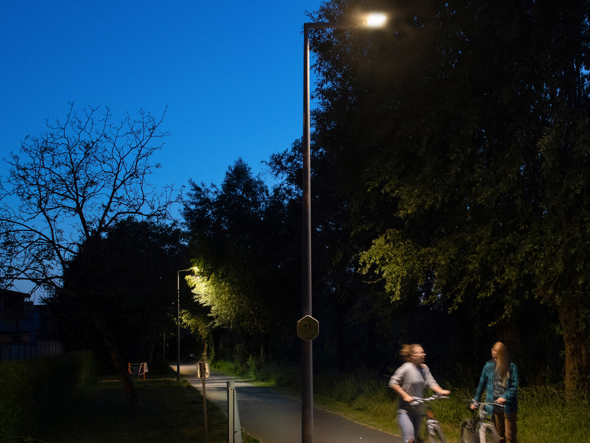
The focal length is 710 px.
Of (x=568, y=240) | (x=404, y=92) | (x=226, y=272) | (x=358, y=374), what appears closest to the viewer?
(x=568, y=240)

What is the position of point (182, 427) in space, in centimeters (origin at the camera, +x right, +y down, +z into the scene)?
(-278, 508, 1739)

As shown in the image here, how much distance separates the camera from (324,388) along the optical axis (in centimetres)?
2668

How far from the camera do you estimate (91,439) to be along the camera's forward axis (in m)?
15.1

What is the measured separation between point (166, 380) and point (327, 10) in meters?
32.2

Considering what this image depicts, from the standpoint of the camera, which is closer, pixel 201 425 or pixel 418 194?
pixel 418 194

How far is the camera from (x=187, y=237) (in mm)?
38915

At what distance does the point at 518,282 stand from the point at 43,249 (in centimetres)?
1218

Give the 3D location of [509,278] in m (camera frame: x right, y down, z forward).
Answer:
(4.29, 1.13, 14.12)

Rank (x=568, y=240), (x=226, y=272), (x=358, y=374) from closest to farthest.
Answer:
(x=568, y=240) → (x=358, y=374) → (x=226, y=272)

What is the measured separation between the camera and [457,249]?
1527 centimetres

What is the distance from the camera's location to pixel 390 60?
617 inches

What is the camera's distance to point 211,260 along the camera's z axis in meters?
38.2

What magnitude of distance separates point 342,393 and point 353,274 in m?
4.13

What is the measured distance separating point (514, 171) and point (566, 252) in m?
1.82

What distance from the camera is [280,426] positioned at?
17970 millimetres

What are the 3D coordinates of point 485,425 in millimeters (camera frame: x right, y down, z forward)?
(2773, 2964, 10158)

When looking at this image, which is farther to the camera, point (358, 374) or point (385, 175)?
point (358, 374)

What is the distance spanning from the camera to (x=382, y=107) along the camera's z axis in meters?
15.7

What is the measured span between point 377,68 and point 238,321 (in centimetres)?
2367

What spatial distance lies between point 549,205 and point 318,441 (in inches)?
264

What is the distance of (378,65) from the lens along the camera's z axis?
1582 centimetres
